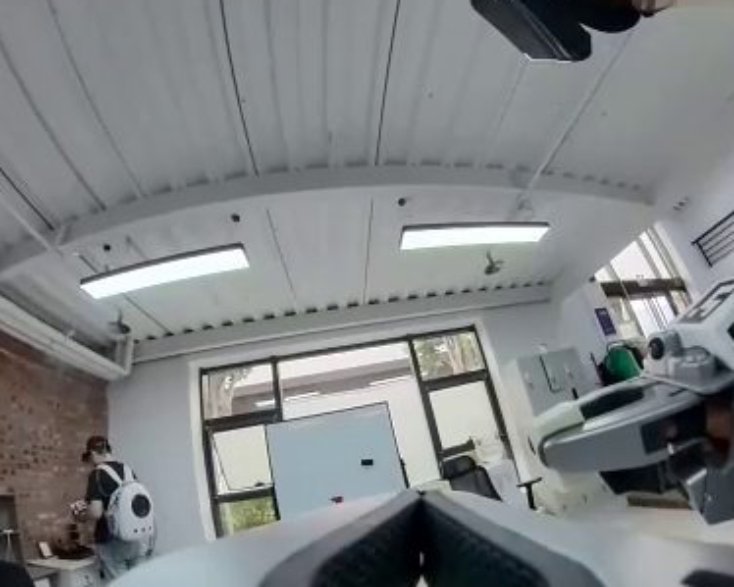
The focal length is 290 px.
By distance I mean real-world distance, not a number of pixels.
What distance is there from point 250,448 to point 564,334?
436.6 centimetres

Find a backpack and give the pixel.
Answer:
(114, 507)

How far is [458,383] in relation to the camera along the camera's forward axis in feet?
11.394

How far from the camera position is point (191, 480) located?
8.383 ft

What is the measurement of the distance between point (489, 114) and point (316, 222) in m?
1.367

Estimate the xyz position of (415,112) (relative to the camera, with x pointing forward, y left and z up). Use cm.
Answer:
(160.3, -24.3, 103.3)

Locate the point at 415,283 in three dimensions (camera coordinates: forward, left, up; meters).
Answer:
(3.297, -0.528, 0.117)

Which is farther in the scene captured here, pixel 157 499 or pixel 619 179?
pixel 157 499

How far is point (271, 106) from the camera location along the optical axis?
1.457 meters

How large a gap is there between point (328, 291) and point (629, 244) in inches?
137.90

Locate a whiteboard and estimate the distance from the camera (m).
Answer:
[332,456], 2.452 m

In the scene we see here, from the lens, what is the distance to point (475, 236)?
2054 millimetres

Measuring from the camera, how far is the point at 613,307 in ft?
14.198

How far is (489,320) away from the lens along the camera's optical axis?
3662 mm

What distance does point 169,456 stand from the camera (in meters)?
2.657

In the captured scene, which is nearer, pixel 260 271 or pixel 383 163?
pixel 383 163

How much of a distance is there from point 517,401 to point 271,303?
2.856m

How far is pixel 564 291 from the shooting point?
365.5cm

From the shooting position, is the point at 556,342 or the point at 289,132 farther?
the point at 556,342
